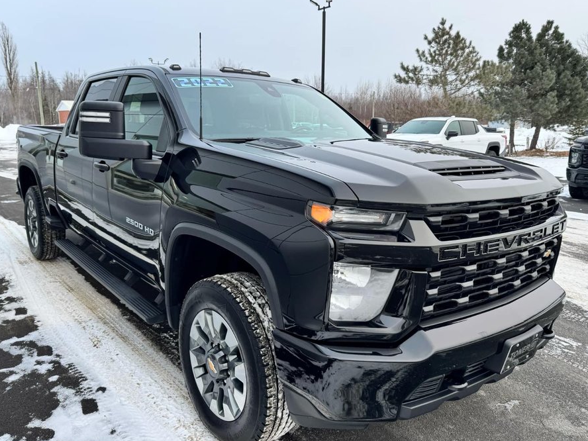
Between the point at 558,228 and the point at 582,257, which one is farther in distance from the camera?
the point at 582,257

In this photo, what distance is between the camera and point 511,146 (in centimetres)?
2337

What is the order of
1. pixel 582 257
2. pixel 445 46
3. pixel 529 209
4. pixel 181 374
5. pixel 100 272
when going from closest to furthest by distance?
pixel 529 209 → pixel 181 374 → pixel 100 272 → pixel 582 257 → pixel 445 46

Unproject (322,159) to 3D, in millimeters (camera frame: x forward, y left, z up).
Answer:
(2162, -131, 285)

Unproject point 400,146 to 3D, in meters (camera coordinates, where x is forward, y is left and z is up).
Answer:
(2.71, -0.62, 0.44)

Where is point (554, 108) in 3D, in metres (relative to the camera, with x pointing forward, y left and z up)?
(21.07, -11.75, 5.04)

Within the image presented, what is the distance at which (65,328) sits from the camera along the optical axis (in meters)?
3.39

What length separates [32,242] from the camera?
5.07 m

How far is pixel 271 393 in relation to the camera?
1.87 meters

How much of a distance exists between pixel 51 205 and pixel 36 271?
0.74 metres

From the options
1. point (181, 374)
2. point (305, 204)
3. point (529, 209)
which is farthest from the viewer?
point (181, 374)

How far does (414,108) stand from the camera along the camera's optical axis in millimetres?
32680

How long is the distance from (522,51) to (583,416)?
22.6 m

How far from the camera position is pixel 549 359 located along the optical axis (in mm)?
3191

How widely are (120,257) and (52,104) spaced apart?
81.3 m

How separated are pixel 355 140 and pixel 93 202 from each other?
2.00m

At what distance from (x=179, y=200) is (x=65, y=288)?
2500mm

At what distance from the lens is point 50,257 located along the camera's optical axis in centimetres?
494

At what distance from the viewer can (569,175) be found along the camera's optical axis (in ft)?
31.0

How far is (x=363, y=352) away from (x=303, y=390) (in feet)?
0.90

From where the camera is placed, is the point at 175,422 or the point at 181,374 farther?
the point at 181,374

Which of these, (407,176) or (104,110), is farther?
(104,110)

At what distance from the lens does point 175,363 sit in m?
2.93
